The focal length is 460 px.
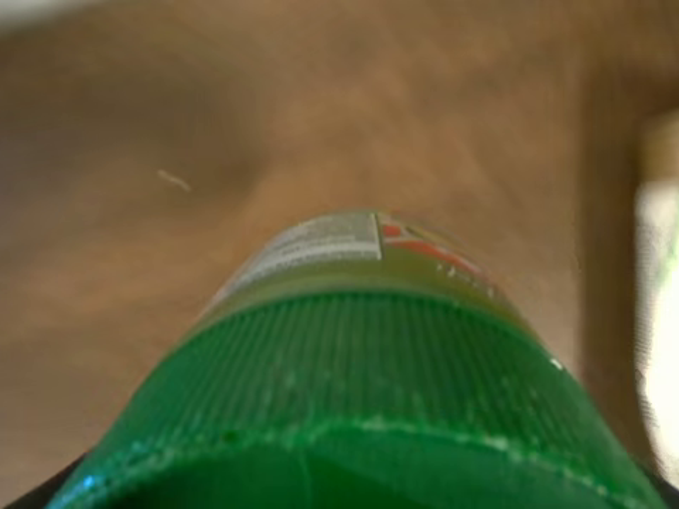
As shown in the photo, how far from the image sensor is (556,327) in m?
0.217

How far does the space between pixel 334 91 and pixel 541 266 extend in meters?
0.130

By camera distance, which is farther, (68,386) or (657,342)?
(68,386)

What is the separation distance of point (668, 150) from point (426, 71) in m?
0.110

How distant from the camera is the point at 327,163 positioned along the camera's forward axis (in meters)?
0.221

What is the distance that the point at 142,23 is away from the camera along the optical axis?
0.738 ft

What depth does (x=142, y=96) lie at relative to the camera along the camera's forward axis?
0.225 meters

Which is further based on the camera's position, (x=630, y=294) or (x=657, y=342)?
(x=630, y=294)

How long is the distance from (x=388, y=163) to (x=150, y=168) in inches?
4.54

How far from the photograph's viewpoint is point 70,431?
227mm

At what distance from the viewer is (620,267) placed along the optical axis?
216 millimetres

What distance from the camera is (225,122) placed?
223 mm

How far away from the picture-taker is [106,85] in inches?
8.88

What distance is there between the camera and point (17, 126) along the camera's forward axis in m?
0.227

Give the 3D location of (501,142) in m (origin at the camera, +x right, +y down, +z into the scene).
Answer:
(0.078, -0.054, 0.218)

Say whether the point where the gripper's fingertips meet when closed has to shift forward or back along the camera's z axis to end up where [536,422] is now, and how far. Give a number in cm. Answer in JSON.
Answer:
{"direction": "back", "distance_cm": 4.4}

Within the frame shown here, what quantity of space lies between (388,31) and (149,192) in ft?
0.458

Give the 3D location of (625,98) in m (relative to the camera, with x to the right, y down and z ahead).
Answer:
(0.138, -0.075, 0.215)

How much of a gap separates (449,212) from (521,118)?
5.7 cm

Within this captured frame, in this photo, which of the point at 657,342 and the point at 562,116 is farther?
the point at 562,116

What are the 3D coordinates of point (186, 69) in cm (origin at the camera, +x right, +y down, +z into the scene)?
(-7.5, -9.0, 22.4)

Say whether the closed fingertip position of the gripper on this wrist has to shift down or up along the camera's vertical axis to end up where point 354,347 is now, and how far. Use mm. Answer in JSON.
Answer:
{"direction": "up", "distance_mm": 23}

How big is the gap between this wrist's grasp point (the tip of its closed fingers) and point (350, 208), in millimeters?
138

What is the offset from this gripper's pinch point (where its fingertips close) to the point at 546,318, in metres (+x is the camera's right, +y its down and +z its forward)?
(0.097, -0.004, 0.122)

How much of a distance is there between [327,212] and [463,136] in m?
0.075
